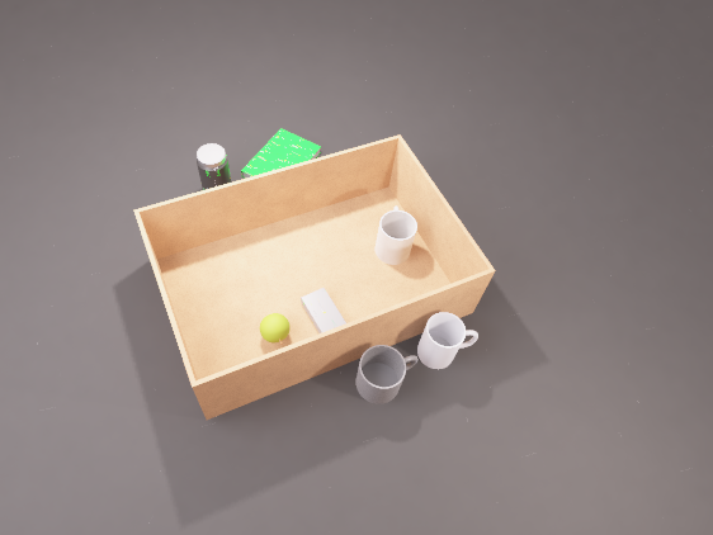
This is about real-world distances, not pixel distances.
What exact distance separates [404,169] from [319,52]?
61.5cm

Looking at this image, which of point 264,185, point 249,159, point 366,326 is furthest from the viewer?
point 249,159

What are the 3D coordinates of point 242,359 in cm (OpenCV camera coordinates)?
(-23.0, 18.5, 112.6)

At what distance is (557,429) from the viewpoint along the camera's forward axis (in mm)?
1106

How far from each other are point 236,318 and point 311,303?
16.0 centimetres

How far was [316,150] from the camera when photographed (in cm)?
143.5

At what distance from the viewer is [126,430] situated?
1033 mm

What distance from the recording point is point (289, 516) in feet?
3.21

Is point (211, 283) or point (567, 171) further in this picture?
point (567, 171)

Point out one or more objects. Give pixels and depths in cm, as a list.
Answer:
- mug [445, 335]: 117.5 cm
- book [281, 154]: 141.7 cm
- box [322, 311]: 117.7 cm

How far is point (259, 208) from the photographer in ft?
4.12

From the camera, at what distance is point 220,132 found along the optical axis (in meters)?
1.47

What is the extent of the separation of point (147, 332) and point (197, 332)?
0.330ft

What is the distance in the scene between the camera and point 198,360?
43.97 inches

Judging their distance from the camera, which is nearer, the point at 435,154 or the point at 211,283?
the point at 211,283

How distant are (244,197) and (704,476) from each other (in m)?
1.07

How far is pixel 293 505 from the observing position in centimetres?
98.8

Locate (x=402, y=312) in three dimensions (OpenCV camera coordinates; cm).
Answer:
(8.6, 8.5, 105.6)
